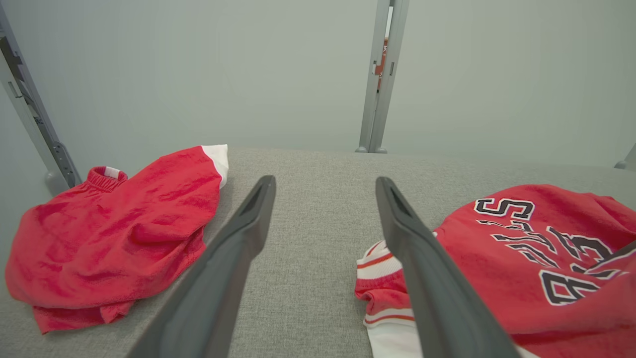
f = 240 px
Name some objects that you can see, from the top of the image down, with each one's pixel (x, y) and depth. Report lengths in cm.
red garment: [82, 257]; 17.8 cm
red garment: [555, 267]; 18.1 cm

